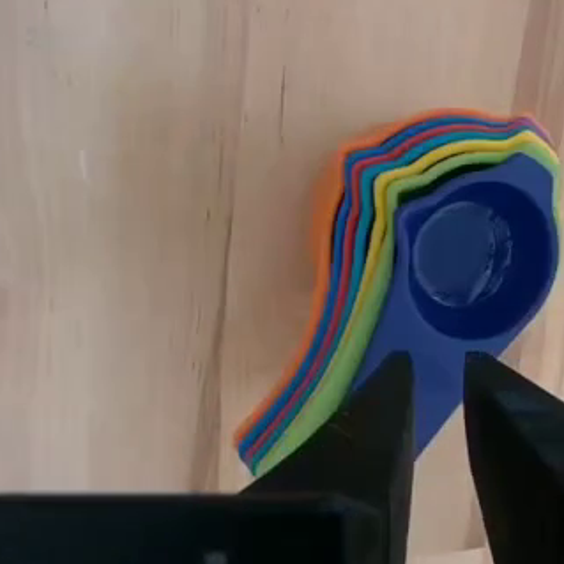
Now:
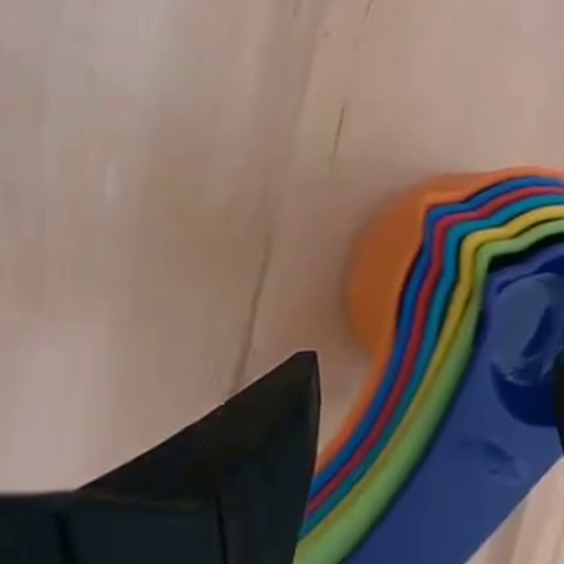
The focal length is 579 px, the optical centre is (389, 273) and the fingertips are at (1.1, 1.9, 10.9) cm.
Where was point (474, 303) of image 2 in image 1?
[389, 237]
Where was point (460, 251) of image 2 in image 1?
[373, 191]
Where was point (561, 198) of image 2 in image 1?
[468, 134]
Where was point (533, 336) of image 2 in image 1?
[459, 260]
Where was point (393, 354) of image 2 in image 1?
[329, 288]
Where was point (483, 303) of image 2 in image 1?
[395, 235]
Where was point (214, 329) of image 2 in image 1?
[193, 281]
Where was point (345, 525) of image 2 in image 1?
[301, 430]
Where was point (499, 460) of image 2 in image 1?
[431, 377]
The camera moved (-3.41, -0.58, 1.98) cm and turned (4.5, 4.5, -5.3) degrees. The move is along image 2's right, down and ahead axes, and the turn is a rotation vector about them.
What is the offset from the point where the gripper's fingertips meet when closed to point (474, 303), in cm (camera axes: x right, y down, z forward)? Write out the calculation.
Same point in image 1: (389, 237)
Lens distortion: small
With the camera's turn undone = (389, 237) rotated by (-4.5, -4.5, 5.3) degrees = (345, 280)
Parallax in x = 345 - 474 = -129 px
Pixels from centre = 345 - 389 = -44 px
Depth = (focal length · move right - pixels from centre · move ahead) / parallax = (579 · (-3.41) - (-44) · 1.98) / (-129) = (-1974.39 - (-87.12)) / (-129) = -1887.27 / (-129) = 14.6 cm
Right of the camera = (x - centre x) · depth / focal length = (474 - 389) · 14.6 / 579 = 2.1 cm
Down from the camera = (y - centre y) · depth / focal length = (303 - 273) · 14.6 / 579 = 0.8 cm
From the fingertips = (right, down, depth) - fingertips = (2.1, 0.8, 14.6) - (1.1, 1.9, 10.9) = (1.0, -1.1, 3.7) cm
Would closing now pinch that exact spot? no
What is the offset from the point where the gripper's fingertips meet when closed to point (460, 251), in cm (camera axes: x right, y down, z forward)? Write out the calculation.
Same point in image 1: (373, 191)
Lens distortion: small
With the camera's turn undone = (373, 191) rotated by (-4.5, -4.5, 5.3) degrees = (333, 233)
Parallax in x = 333 - 460 = -127 px
Pixels from centre = 333 - 389 = -56 px
Depth = (focal length · move right - pixels from centre · move ahead) / parallax = (579 · (-3.41) - (-56) · 1.98) / (-127) = (-1974.39 - (-110.88)) / (-127) = -1863.51 / (-127) = 14.7 cm
Right of the camera = (x - centre x) · depth / focal length = (460 - 389) · 14.7 / 579 = 1.8 cm
Down from the camera = (y - centre y) · depth / focal length = (251 - 273) · 14.7 / 579 = -0.6 cm
From the fingertips = (right, down, depth) - fingertips = (1.8, -0.6, 14.7) - (1.1, 1.9, 10.9) = (0.7, -2.5, 3.8) cm
Would closing now pinch that exact spot? no
